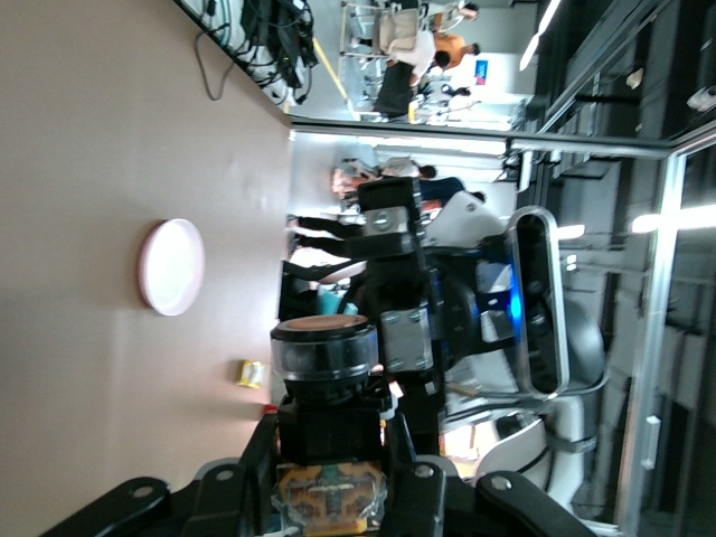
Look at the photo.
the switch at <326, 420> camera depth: 13.0 cm.
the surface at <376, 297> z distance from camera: 23.2 cm.
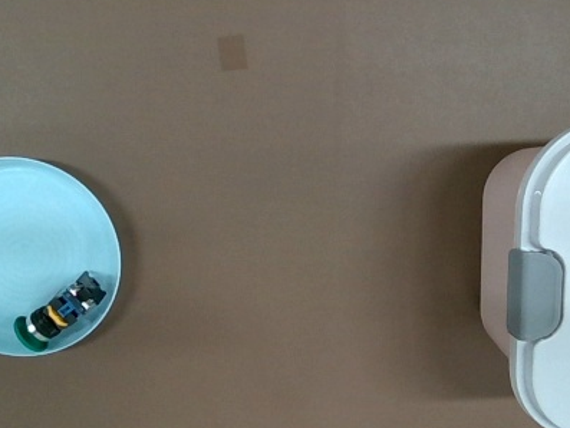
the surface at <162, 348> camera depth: 53.6 cm.
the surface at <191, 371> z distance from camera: 54.1 cm.
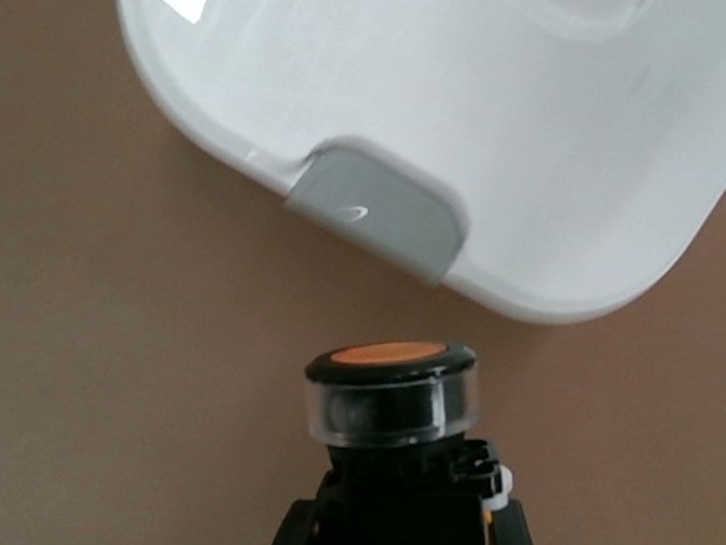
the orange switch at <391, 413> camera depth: 13.6 cm.
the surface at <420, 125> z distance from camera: 25.1 cm.
